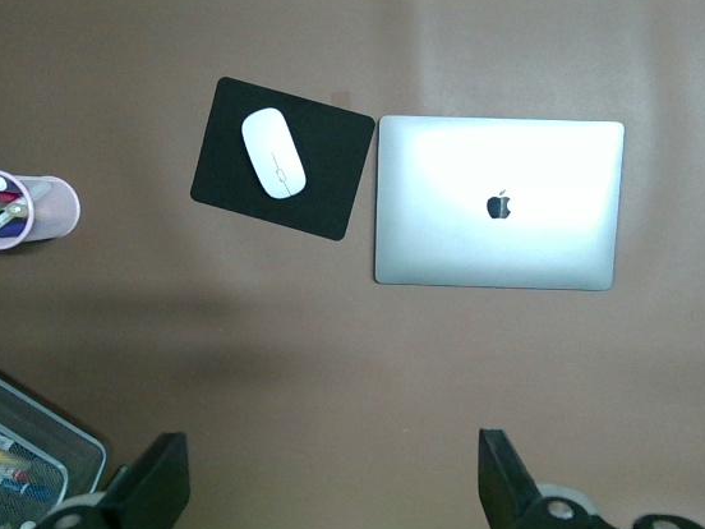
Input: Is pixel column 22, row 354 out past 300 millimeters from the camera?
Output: yes
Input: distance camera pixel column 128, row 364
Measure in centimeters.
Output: 68 centimeters
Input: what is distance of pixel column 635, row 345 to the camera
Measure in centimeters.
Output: 63 centimeters
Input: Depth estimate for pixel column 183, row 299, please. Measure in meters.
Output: 0.66 meters
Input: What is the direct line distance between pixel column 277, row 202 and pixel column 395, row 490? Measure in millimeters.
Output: 417 millimeters
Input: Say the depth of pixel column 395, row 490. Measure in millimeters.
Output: 675 millimeters
